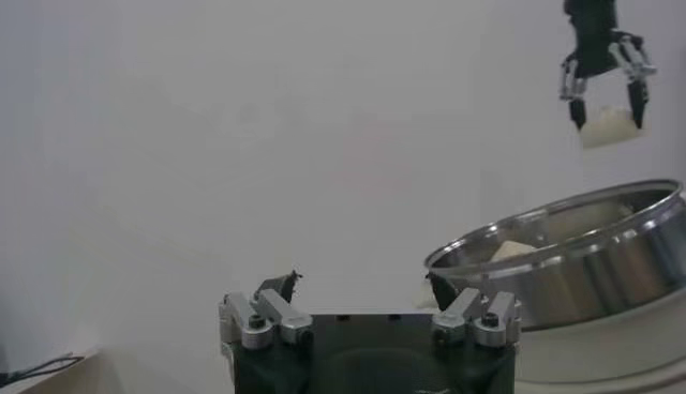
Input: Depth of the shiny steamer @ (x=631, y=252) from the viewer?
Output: 29.3 centimeters.
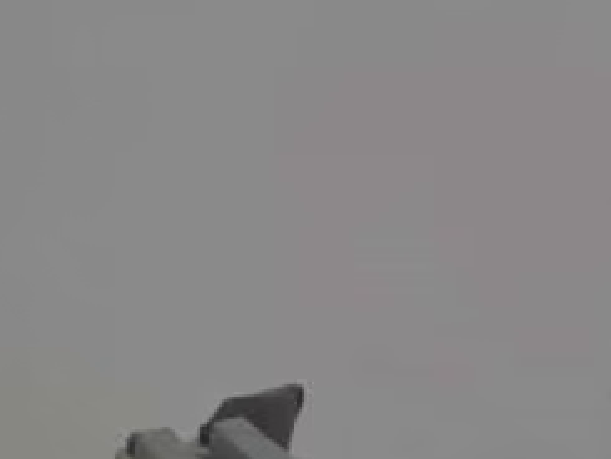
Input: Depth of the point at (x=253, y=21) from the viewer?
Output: 59.0 centimeters.
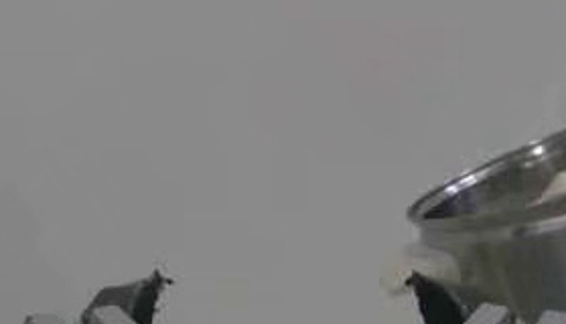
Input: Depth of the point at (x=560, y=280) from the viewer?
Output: 35.0 centimeters.
